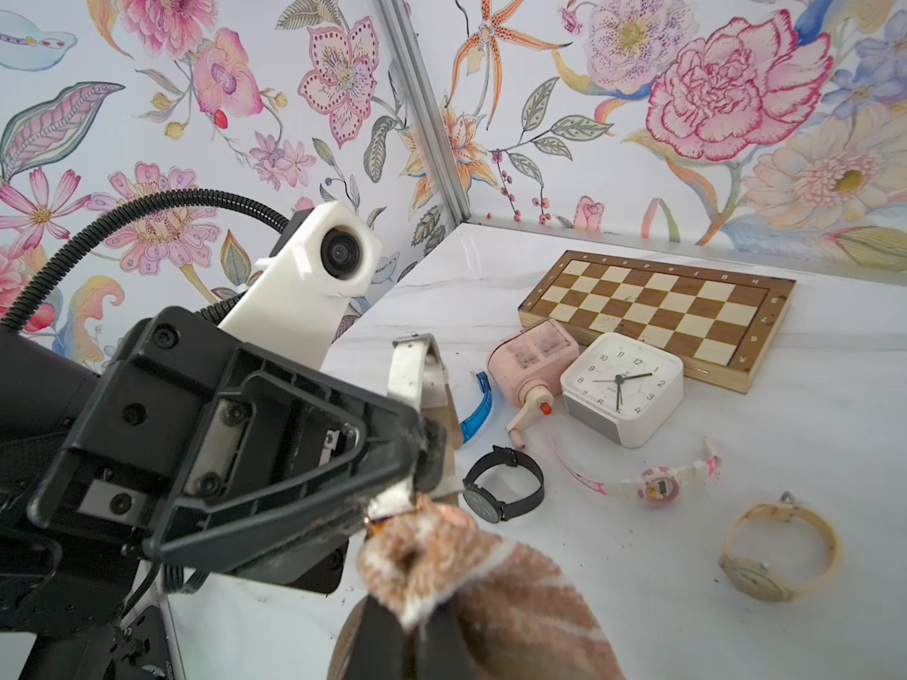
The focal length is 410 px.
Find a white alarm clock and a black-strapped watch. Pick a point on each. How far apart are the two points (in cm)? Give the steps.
White alarm clock: at (621, 382), depth ~ 38.8 cm
Black-strapped watch: at (496, 511), depth ~ 36.8 cm
Difference across the image ~ 16.4 cm
Depth difference = 38.8 - 36.8 = 2.0 cm
Straight-line distance = sqrt(difference across the image**2 + depth difference**2) = sqrt(16.4**2 + 2.0**2) = 16.5 cm
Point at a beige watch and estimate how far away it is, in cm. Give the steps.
Location: (759, 582)
Opposite edges: (741, 590), (817, 513)
Span in the image = sqrt((817 - 741)**2 + (590 - 513)**2) = 108 px
Real span ~ 7.7 cm
Depth = focal length * real span / span in the image = 410 * 7.7 / 108 = 29.2 cm
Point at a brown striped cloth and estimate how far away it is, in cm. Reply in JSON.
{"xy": [524, 612], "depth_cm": 8.2}
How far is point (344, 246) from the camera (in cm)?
16.7
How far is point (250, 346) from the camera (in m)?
0.13
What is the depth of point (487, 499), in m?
0.37
